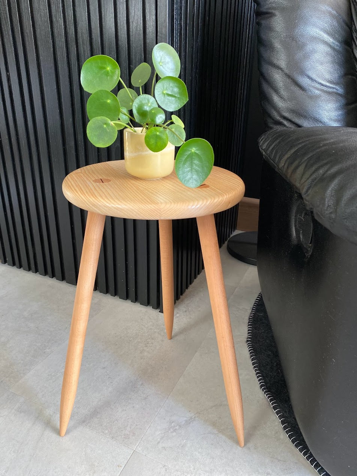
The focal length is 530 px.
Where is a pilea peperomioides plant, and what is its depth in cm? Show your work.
Location: (145, 110)
Endpoints: (87, 60), (210, 168)
Apparent span = √((210 − 87)² + (168 − 60)²) = 164 px
Actual span ≈ 27.0 cm
Depth = focal length × actual span / apparent span = 530 × 27.0 / 164 = 87.3 cm
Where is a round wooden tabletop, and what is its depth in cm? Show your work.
Location: (149, 193)
Endpoints: (62, 187), (241, 197)
Apparent span = √((241 − 62)² + (197 − 187)²) = 179 px
Actual span ≈ 30.1 cm
Depth = focal length × actual span / apparent span = 530 × 30.1 / 179 = 89.1 cm
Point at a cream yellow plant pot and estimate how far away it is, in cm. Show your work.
Location: (146, 157)
Endpoints: (124, 141), (170, 173)
Apparent span = √((170 − 124)² + (173 − 141)²) = 56 px
Actual span ≈ 10.0 cm
Depth = focal length × actual span / apparent span = 530 × 10.0 / 56 = 94.6 cm
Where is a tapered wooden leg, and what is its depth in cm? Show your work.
Location: (221, 319)
Endpoints: (204, 216), (242, 445)
Apparent span = √((242 − 204)² + (445 − 216)²) = 232 px
Actual span ≈ 41.2 cm
Depth = focal length × actual span / apparent span = 530 × 41.2 / 232 = 94.1 cm
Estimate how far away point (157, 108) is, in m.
0.90
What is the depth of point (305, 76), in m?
1.03
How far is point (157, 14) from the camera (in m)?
1.07
